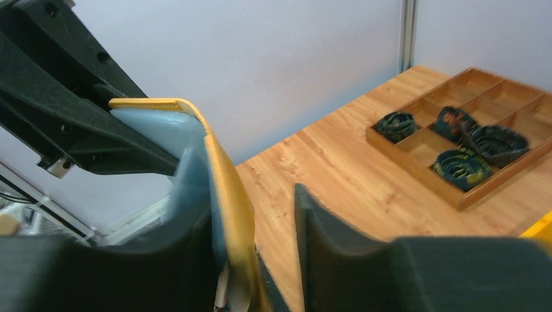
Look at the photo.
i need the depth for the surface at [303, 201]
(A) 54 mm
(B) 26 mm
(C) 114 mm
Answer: C
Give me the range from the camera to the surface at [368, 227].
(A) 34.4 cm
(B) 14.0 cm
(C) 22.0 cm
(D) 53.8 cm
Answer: D
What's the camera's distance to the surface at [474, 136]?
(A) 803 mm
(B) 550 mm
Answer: B
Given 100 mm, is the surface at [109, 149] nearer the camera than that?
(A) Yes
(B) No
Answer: B
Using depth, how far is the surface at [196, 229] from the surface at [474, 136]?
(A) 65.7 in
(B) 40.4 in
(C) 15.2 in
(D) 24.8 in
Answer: D
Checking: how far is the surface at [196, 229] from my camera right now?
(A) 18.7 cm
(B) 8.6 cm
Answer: B
